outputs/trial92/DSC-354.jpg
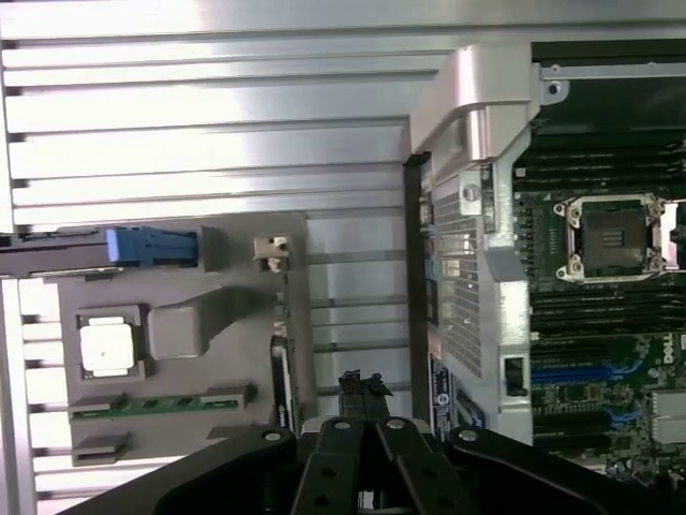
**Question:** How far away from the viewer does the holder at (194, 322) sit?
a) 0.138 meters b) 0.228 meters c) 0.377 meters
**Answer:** b) 0.228 meters

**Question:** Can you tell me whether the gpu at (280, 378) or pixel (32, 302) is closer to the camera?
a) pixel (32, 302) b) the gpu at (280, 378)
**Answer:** b) the gpu at (280, 378)

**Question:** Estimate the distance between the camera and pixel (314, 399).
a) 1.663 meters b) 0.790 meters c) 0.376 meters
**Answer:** c) 0.376 meters

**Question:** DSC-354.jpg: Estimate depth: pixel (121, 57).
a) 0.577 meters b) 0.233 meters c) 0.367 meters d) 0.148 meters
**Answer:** c) 0.367 meters

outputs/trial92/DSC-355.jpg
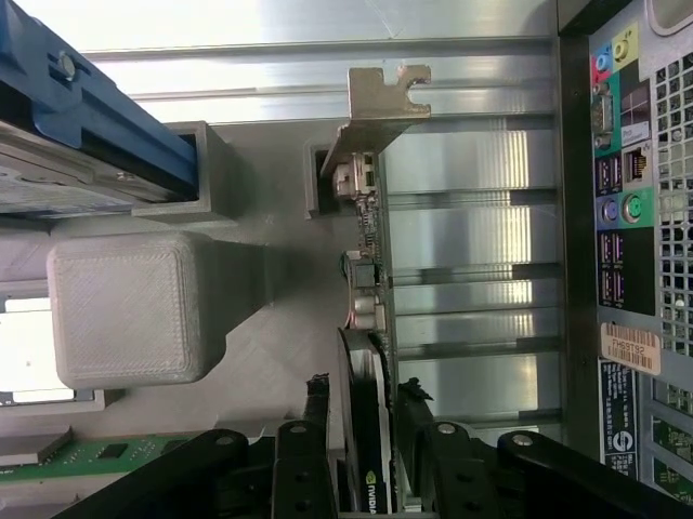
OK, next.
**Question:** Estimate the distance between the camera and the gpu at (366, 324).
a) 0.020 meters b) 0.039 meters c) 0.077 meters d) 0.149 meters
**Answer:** d) 0.149 meters

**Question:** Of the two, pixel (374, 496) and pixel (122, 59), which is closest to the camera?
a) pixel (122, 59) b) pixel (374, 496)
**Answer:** b) pixel (374, 496)

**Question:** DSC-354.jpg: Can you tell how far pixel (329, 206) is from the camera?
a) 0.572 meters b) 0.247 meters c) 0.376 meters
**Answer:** c) 0.376 meters

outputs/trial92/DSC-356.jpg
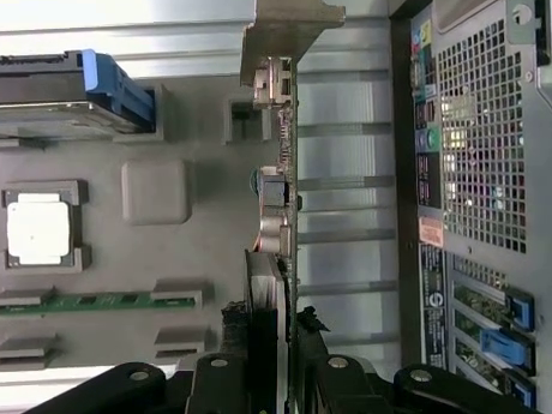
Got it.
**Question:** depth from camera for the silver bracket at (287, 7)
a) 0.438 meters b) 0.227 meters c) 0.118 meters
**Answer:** c) 0.118 meters

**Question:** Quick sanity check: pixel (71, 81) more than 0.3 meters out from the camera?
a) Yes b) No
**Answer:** b) No

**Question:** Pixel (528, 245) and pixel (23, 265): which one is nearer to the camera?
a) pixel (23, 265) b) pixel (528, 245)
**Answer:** b) pixel (528, 245)

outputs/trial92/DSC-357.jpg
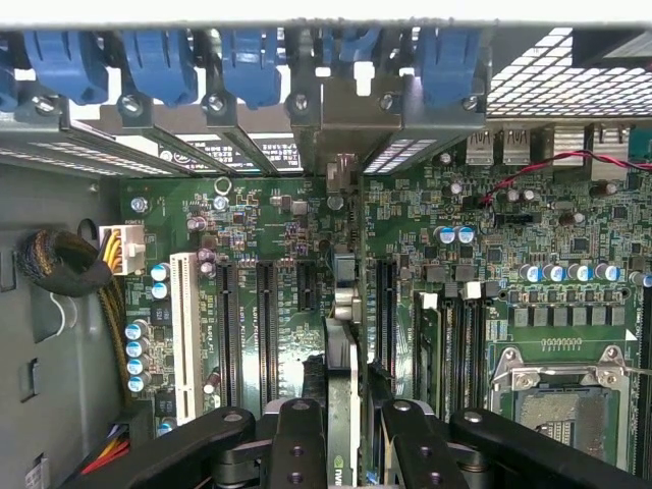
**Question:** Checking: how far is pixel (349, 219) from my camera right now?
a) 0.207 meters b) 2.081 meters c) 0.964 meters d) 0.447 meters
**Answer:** a) 0.207 meters

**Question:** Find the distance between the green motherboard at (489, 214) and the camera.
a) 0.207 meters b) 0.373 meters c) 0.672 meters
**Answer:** a) 0.207 meters

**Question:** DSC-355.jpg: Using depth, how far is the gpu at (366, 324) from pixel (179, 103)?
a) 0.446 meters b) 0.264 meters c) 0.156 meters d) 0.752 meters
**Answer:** c) 0.156 meters

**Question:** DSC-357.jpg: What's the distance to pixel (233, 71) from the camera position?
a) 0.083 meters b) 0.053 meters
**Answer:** a) 0.083 meters

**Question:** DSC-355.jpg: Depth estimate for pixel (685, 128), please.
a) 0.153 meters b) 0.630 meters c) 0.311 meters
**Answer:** a) 0.153 meters

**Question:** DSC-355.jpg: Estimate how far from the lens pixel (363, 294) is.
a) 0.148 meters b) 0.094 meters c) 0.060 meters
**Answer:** a) 0.148 meters

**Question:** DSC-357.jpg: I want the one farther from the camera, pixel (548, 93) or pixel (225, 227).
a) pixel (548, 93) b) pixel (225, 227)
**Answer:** b) pixel (225, 227)

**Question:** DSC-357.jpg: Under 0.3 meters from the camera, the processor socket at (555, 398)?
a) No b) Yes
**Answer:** b) Yes

